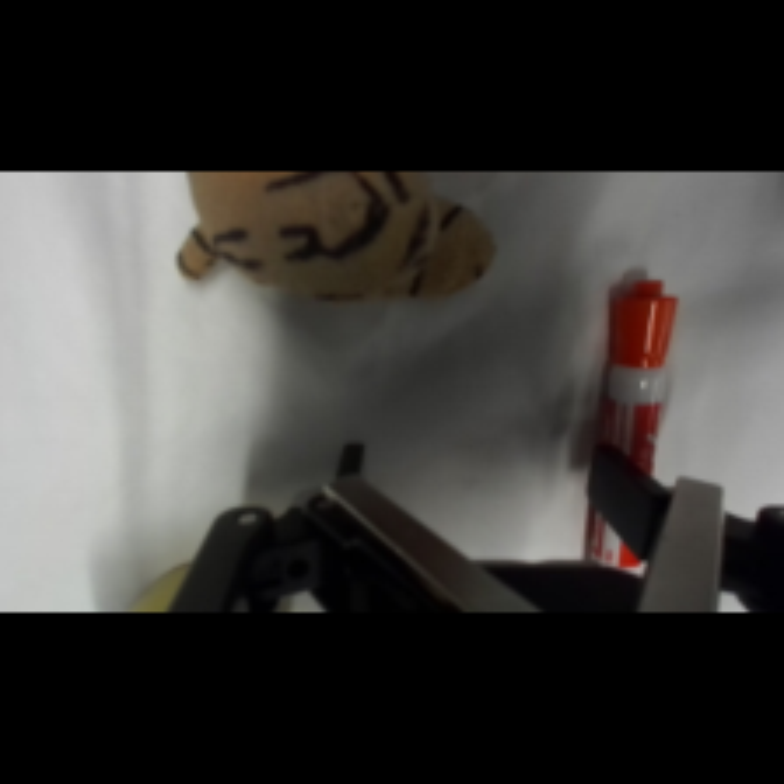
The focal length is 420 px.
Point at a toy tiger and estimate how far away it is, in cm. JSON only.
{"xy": [320, 236], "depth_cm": 7.8}
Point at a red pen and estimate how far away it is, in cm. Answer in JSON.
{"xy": [642, 320], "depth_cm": 14.6}
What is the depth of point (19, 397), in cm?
15.1
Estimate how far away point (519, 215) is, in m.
0.144
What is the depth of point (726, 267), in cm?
15.1
